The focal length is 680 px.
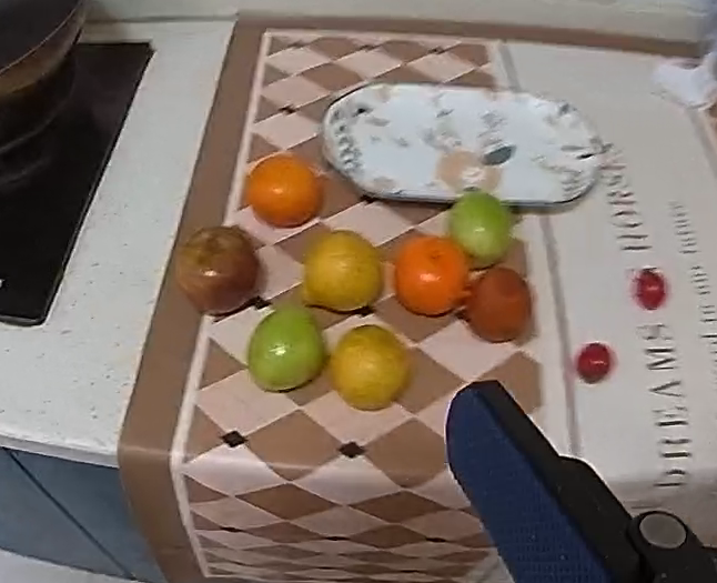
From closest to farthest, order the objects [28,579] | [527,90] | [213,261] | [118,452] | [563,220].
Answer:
[118,452]
[213,261]
[563,220]
[527,90]
[28,579]

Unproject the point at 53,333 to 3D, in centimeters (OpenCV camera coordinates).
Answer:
(-24.7, 4.0, 51.8)

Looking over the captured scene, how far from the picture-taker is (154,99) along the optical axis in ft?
2.280

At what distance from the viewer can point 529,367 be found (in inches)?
20.96

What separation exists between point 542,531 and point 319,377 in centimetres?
42.5

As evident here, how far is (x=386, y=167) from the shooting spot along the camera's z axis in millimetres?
640

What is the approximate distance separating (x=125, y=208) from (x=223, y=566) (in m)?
0.374

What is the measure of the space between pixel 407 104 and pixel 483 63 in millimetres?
144

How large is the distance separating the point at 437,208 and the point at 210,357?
248mm

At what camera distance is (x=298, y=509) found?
0.504m

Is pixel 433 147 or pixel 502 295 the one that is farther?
pixel 433 147

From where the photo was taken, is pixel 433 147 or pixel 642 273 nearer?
pixel 642 273

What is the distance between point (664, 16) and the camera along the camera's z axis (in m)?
0.790

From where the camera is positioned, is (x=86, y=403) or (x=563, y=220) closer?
(x=86, y=403)

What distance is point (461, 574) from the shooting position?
0.643 m

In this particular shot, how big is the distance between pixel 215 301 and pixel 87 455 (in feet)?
0.514

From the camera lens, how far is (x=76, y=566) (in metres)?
1.046

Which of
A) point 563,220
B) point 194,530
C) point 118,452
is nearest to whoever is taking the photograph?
point 118,452

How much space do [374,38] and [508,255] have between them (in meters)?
0.343

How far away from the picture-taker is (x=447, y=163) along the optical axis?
2.128 ft

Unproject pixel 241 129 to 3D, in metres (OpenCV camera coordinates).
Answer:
(-0.118, -0.165, 0.673)

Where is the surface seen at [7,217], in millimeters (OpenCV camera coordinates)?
(-332, -66, 582)

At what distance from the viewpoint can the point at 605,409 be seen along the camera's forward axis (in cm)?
51.2
